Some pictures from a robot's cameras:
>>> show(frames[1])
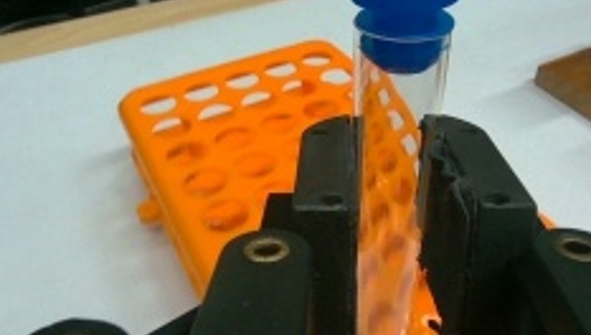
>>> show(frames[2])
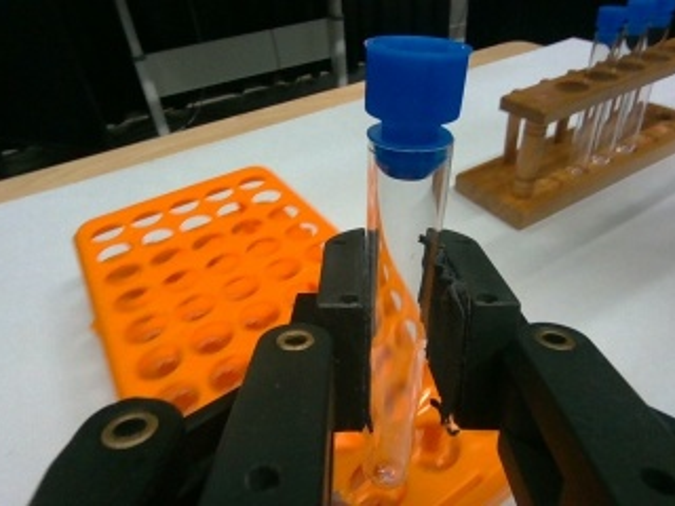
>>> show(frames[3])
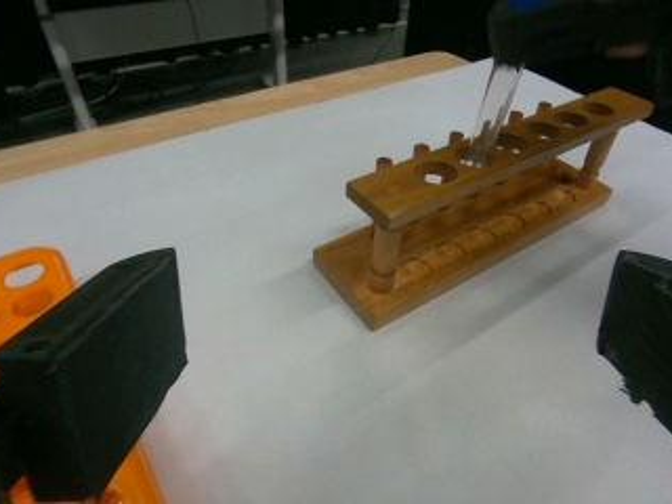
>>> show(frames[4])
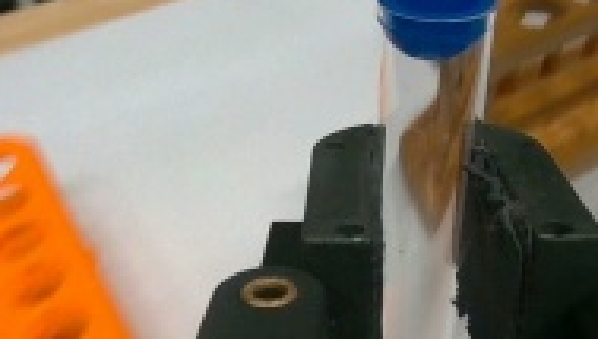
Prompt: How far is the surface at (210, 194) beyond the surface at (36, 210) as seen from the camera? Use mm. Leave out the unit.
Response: 69

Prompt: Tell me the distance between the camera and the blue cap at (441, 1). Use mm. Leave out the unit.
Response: 68

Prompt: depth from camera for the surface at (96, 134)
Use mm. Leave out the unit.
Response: 361

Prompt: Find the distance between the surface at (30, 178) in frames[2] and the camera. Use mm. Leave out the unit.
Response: 470

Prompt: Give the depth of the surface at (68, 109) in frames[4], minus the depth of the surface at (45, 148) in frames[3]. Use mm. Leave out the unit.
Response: -61

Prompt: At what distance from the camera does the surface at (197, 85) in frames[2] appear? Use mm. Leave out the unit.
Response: 1733

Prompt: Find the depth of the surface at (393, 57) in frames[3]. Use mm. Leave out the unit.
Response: 2269

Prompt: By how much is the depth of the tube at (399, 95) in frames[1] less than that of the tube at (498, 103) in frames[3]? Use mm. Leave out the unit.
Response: 158

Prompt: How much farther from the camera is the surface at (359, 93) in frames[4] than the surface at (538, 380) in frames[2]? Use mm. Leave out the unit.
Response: 305

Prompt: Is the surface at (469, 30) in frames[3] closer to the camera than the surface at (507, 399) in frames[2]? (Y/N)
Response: N

